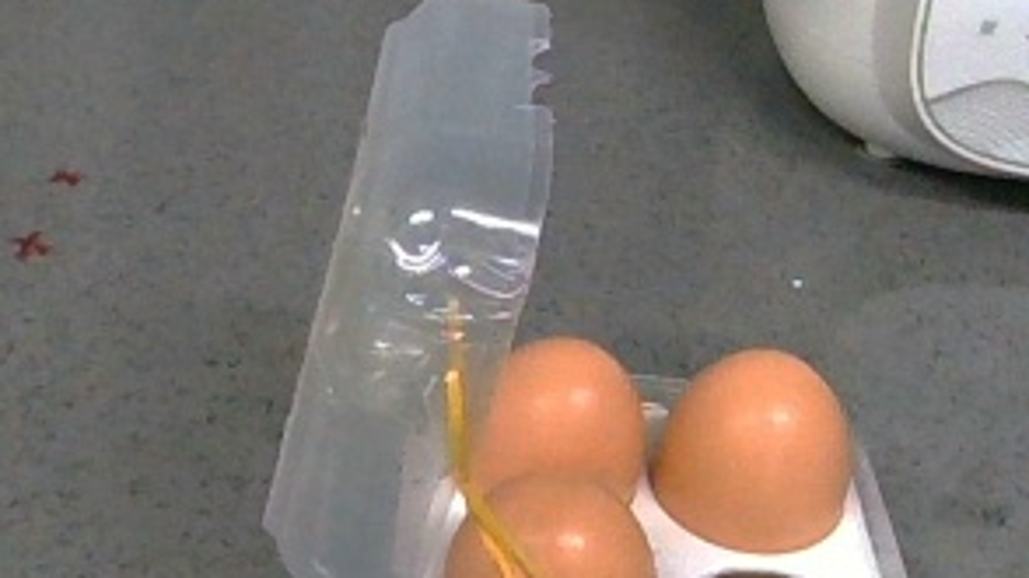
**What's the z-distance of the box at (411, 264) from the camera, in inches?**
8.7 inches

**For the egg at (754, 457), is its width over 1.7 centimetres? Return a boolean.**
true

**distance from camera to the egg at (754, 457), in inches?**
11.5 inches

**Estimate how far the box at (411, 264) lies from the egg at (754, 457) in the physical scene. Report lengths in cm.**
11.0 centimetres

